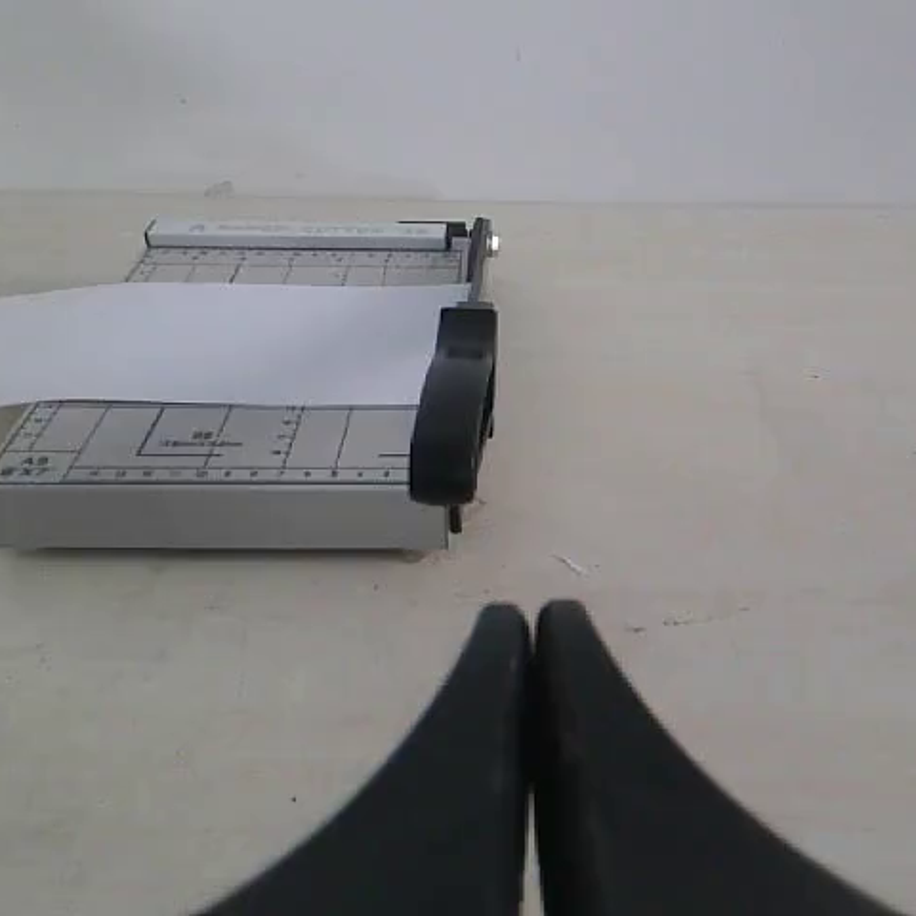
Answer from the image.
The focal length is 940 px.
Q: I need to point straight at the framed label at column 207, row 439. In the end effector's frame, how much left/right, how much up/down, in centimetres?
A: Go 13.0 centimetres to the left and 6.9 centimetres down.
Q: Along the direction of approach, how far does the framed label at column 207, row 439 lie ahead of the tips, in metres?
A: The framed label at column 207, row 439 is 0.255 metres ahead.
